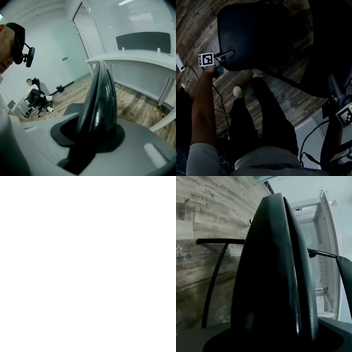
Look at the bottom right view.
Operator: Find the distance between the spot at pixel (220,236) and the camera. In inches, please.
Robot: 20.2
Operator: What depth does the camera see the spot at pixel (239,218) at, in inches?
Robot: 28.0
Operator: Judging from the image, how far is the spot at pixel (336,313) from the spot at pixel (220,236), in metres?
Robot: 1.199
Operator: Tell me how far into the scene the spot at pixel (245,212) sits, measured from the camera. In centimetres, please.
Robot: 80.3
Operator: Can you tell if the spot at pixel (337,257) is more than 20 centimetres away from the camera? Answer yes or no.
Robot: yes
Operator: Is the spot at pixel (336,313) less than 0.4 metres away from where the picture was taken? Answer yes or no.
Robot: no
